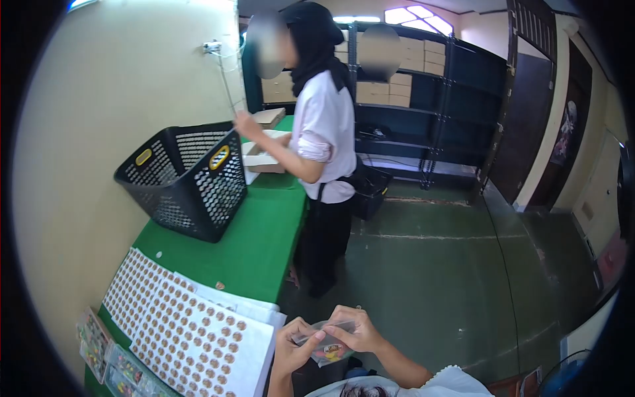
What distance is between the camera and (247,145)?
1156mm

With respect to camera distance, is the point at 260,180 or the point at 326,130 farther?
the point at 260,180

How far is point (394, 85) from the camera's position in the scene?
5.187 feet

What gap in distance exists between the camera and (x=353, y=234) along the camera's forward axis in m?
1.717

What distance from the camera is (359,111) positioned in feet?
6.121

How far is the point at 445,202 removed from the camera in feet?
6.475

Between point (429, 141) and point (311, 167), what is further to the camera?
point (429, 141)

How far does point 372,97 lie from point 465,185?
1.594m

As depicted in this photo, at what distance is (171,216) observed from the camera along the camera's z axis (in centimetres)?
56.0

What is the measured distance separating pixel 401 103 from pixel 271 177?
138.9cm

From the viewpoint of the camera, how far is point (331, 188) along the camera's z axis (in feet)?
2.541

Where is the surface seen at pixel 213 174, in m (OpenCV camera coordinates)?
(-0.350, -0.057, 0.584)

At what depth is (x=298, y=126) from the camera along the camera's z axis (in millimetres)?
587

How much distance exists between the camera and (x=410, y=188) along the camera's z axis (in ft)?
6.686

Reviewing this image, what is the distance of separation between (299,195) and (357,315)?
66.6 cm

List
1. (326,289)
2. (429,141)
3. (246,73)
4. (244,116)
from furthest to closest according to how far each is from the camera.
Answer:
(429,141) → (246,73) → (326,289) → (244,116)

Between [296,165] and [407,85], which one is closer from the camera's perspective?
[296,165]

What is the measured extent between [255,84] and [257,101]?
0.178 meters

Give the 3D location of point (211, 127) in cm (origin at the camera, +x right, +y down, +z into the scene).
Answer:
(-50.8, -29.7, 79.7)

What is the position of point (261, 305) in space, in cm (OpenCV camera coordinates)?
(-18.1, 33.7, 51.6)

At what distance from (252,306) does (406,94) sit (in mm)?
1904

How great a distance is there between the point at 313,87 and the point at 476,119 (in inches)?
75.62

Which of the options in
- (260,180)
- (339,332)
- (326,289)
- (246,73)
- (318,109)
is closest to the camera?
(339,332)
